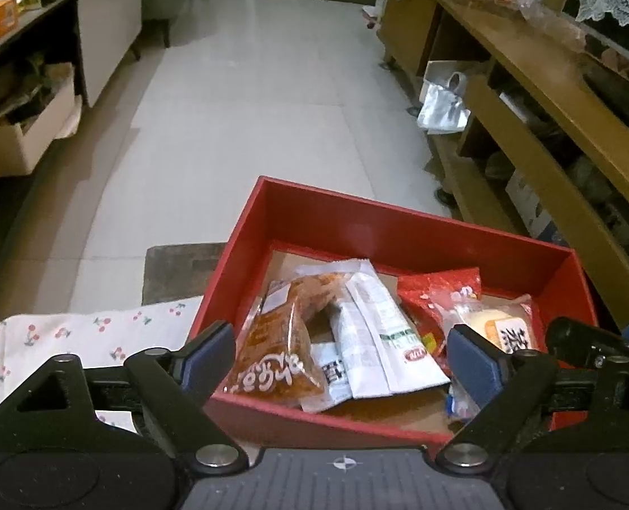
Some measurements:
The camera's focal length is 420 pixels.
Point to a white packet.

<384, 333>

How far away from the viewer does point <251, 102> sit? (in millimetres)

1134 mm.

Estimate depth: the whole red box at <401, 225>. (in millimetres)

340 mm.

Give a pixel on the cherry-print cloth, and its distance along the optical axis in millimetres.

<62, 338>, 280 mm

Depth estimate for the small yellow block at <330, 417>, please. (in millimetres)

No small yellow block in this image.

